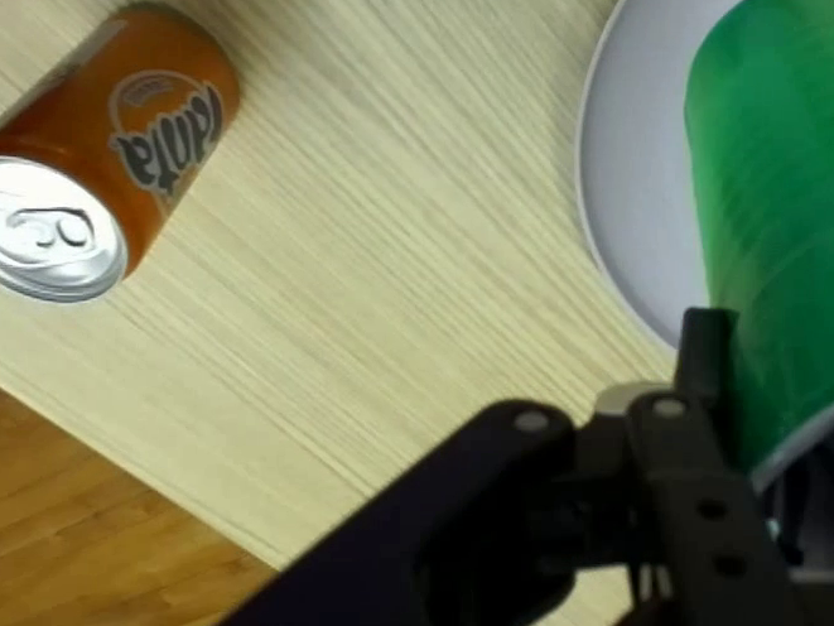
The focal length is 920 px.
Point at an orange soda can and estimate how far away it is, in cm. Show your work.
Pixel: (67, 182)
Edges: (35, 87), (161, 227)
Size in the image = √((161 − 35)² + (227 − 87)²) = 188 px
Real size ≈ 5.5 cm
Depth = focal length × real size ÷ size in the image = 920 × 5.5 ÷ 188 = 26.9 cm
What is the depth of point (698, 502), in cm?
9.7
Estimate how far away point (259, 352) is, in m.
0.44
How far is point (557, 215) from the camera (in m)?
0.38
